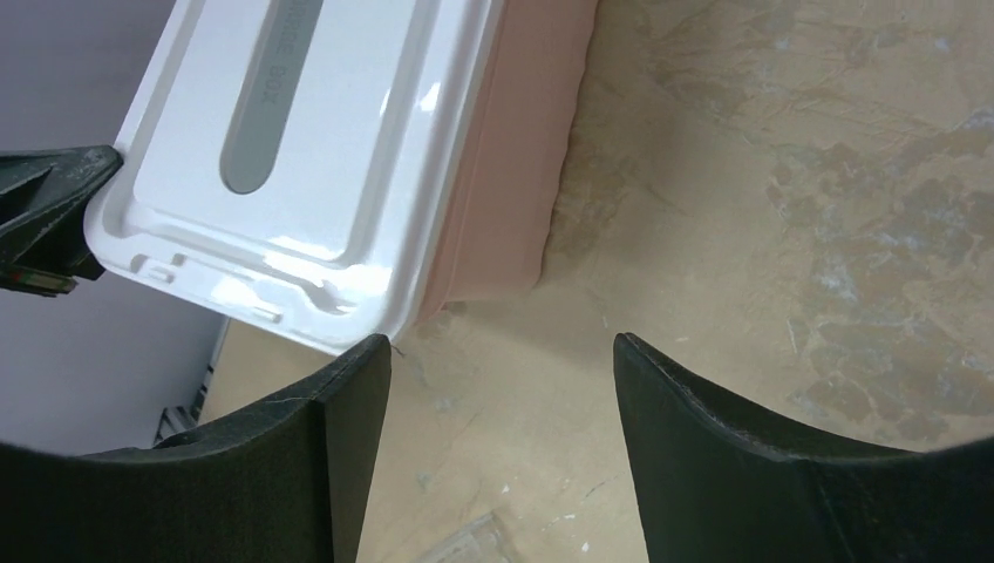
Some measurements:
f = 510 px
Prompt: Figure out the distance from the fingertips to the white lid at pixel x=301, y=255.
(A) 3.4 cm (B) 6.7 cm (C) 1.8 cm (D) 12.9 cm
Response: D

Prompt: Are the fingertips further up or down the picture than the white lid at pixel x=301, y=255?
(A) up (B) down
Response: B

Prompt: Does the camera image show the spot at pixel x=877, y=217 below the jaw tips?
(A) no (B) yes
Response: A

